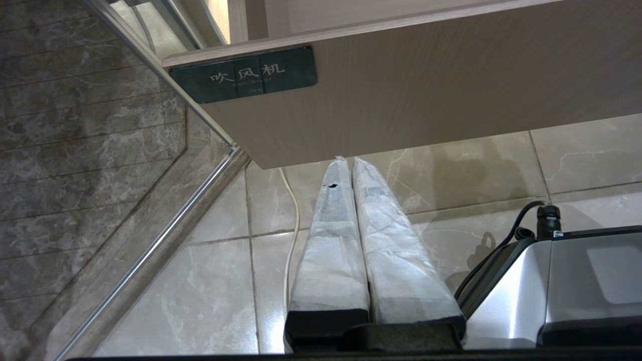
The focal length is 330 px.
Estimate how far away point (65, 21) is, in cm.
72.5
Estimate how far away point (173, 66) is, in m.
0.211
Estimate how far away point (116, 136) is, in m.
0.656
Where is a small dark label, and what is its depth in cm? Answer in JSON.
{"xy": [279, 70], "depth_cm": 22.9}
